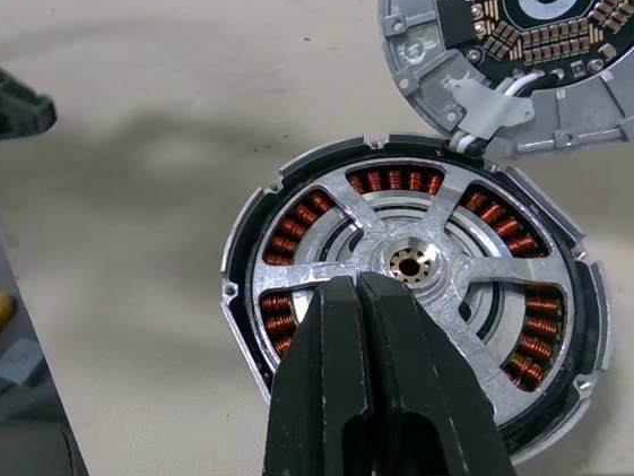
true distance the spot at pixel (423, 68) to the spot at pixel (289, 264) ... 6.6 centimeters
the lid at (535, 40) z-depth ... 11.4 centimeters
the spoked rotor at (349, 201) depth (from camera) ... 12.5 centimeters
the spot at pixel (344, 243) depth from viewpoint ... 12.2 centimeters
